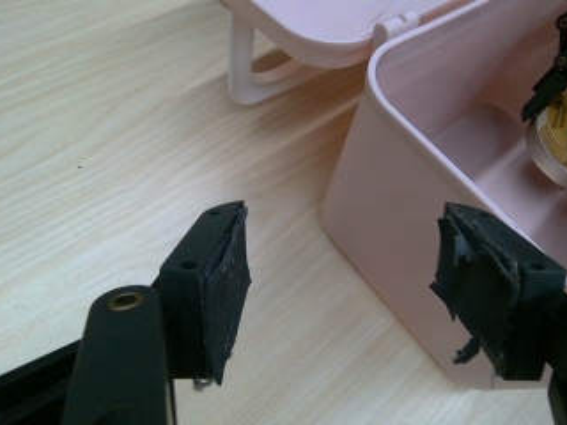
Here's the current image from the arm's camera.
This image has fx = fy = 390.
Which is closer to the camera if you compare pixel [406, 270] and pixel [11, 179]? Answer in a sentence.
The closer one is pixel [406, 270].

Which is closer to the camera if you compare pixel [493, 383] and pixel [507, 399]? Answer in a sentence.
The closer one is pixel [493, 383].

Which is closer to the camera if you compare pixel [254, 254] and pixel [388, 121]? Answer in a sentence.
The closer one is pixel [388, 121].

